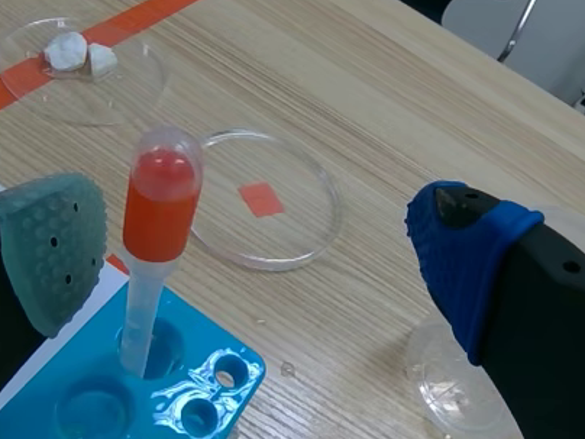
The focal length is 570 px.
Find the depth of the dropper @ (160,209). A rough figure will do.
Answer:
10 cm
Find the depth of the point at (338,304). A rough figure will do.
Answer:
29 cm
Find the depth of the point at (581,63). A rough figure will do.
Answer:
161 cm
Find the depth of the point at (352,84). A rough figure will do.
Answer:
40 cm
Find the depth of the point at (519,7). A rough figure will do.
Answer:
144 cm
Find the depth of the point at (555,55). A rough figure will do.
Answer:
159 cm
